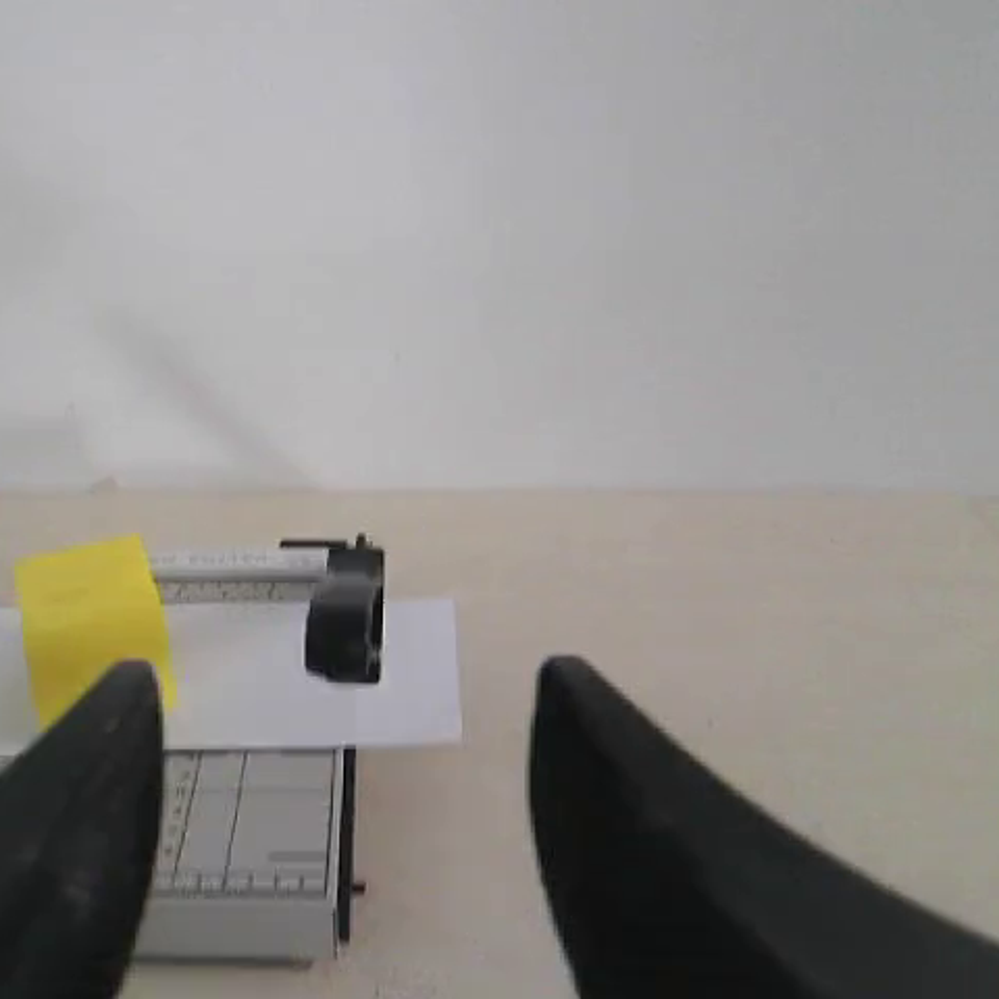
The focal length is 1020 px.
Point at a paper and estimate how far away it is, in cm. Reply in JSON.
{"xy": [90, 602], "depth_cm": 46.3}
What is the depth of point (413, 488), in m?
0.73
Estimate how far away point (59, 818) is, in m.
0.08
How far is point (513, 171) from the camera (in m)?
0.61
